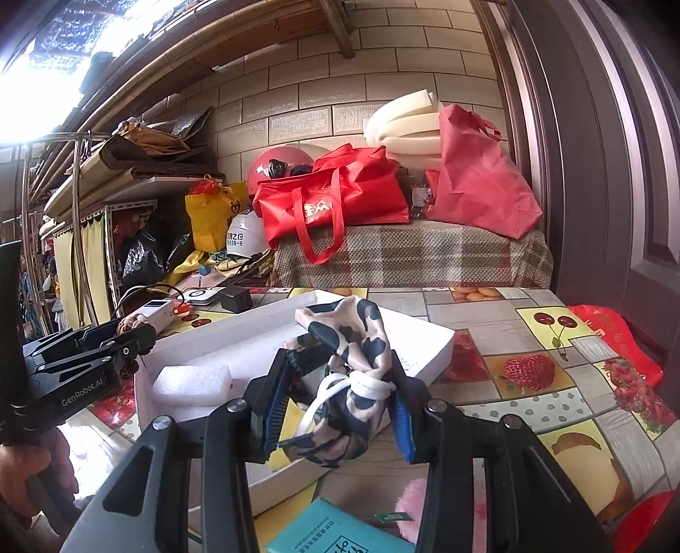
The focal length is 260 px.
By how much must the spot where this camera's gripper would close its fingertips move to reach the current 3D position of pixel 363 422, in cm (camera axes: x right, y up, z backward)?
(0.8, -1.1, 4.5)

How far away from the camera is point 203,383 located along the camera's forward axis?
0.233 metres

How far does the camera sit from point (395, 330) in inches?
12.64

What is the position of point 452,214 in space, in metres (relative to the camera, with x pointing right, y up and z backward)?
(0.280, 0.180, -0.577)

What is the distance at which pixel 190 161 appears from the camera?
2.885 feet

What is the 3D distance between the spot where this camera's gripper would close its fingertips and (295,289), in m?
0.429

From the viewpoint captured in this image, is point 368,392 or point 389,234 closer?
point 368,392

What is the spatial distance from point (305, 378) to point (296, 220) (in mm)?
563

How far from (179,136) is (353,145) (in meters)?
0.721

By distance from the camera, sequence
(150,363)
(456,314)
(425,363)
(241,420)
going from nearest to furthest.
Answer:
(241,420) < (425,363) < (150,363) < (456,314)

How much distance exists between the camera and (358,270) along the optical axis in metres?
0.663

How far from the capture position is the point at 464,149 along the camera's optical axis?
1.660ft

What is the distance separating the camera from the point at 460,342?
31.9 centimetres

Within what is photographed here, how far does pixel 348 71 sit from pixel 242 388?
3.673 ft

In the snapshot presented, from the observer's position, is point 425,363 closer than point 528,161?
Yes

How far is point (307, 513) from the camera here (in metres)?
0.106

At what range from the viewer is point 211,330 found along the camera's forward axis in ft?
1.084

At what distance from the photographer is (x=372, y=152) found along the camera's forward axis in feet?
1.955

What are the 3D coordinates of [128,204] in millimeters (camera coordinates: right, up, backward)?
(-907, 365, -832)

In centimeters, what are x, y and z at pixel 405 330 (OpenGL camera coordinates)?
(8.3, -5.2, -31.1)

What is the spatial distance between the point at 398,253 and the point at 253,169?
0.562 m

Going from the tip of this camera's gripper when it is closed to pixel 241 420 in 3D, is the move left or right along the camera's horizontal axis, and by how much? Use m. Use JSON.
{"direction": "left", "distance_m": 0.030}

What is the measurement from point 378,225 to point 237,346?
17.96 inches

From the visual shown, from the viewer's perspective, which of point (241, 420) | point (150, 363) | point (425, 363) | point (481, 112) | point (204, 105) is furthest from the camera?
point (204, 105)

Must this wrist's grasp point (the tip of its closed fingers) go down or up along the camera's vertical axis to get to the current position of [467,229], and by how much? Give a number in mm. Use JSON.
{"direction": "up", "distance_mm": 172}

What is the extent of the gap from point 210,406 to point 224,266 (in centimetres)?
66.7

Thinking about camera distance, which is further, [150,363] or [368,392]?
[150,363]
